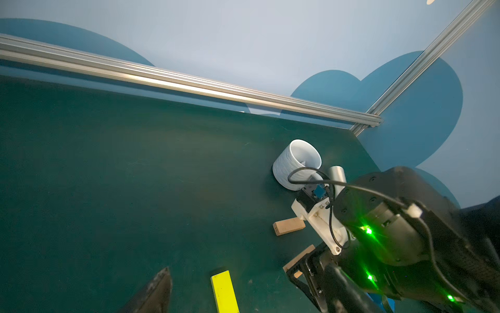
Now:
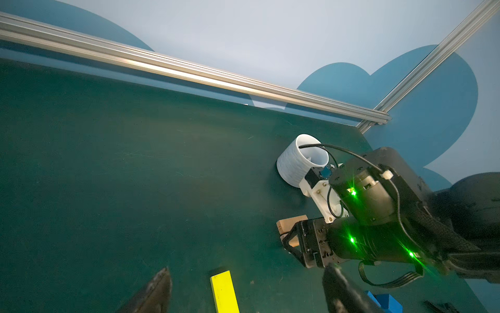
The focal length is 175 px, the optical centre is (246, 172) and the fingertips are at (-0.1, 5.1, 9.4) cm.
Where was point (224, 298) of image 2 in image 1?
[224, 296]
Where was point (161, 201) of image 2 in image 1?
[162, 206]
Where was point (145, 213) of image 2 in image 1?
[146, 218]
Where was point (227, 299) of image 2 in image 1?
[227, 297]
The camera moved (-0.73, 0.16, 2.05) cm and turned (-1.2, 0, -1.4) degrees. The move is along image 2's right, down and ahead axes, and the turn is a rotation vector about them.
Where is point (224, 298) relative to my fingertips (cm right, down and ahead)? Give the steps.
Match in image 1: (224, 296)
Lens distortion: small
Without the rotation = (224, 296) rotated by (1.2, 0, 1.4) degrees = (221, 290)
Disparity in y = 290 − 298 = -8 px, too small to triangulate
Depth by eye ≈ 25.3 cm
Right of the camera ≈ -3.2 cm
Down from the camera ≈ 16.9 cm
From the fingertips = (right, down, depth) − fingertips = (-3.2, 16.9, 25.3) − (-0.1, 5.1, 9.4) = (-3.1, 11.8, 15.9) cm
Is that point where the fingertips would close? no
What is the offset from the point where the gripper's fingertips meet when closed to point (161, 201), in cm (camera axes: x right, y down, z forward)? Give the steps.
Match in image 1: (162, 206)
Lens distortion: small
Without the rotation = (162, 206) rotated by (1.2, 0, 1.4) degrees = (162, 200)
Disparity in x = 162 − 161 = 1 px, too small to triangulate
Depth by eye ≈ 30.7 cm
Right of the camera ≈ -15.0 cm
Down from the camera ≈ 4.8 cm
From the fingertips = (right, down, depth) − fingertips = (-15.0, 4.8, 30.7) − (-0.1, 5.1, 9.4) = (-14.9, -0.3, 21.3) cm
Is that point where the fingertips would close? no
